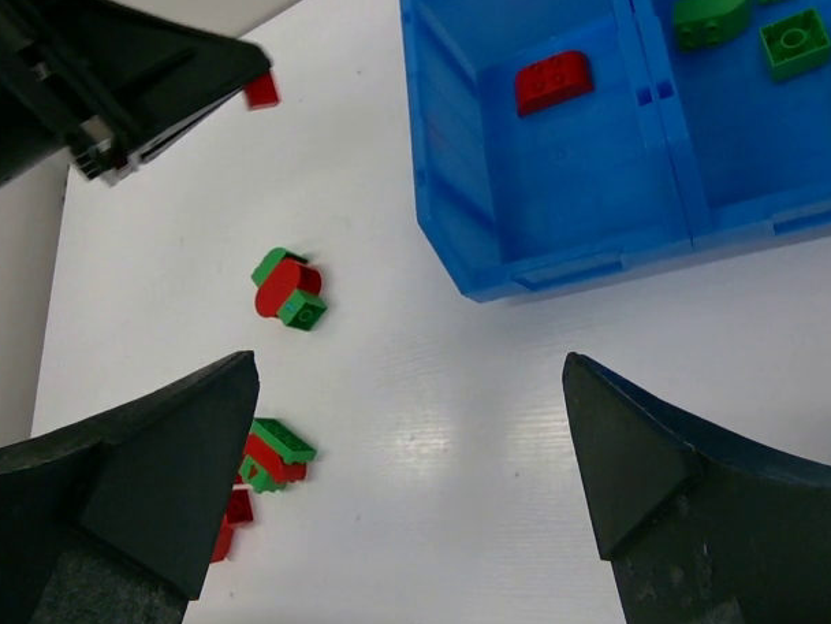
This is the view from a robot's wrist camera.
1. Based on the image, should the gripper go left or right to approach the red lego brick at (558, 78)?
right
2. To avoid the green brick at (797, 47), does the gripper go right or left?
left
